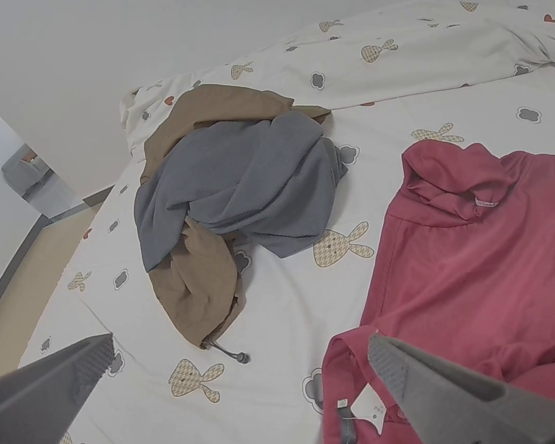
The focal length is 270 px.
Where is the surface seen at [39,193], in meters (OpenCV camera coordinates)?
(-3.554, -0.391, 3.133)

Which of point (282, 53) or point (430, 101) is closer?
point (430, 101)

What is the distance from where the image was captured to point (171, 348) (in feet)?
1.16

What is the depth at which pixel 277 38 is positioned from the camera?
34.19 inches

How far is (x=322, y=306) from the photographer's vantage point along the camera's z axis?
31.6 cm

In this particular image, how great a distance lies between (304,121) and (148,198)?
296 mm

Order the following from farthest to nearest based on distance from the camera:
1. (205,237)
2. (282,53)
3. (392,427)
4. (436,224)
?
(282,53) → (205,237) → (436,224) → (392,427)

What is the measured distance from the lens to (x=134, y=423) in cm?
28.7

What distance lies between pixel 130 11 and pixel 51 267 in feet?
5.53

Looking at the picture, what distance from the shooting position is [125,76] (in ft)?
3.25

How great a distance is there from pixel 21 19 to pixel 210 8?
0.99 m

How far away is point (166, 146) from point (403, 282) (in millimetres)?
410

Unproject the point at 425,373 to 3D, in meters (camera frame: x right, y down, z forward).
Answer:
(0.042, 0.042, 0.067)

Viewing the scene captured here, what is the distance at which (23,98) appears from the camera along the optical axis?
1057 millimetres

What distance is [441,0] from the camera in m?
0.60

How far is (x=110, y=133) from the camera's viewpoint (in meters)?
1.24

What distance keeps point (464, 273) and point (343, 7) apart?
36.67 inches

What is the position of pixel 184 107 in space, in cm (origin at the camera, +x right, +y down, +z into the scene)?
(-18.3, -22.9, 49.2)

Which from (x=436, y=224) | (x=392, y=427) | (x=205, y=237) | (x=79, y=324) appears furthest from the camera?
(x=79, y=324)

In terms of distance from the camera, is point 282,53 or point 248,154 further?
point 282,53

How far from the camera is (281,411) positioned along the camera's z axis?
25.3 cm

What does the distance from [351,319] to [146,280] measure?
37.0cm
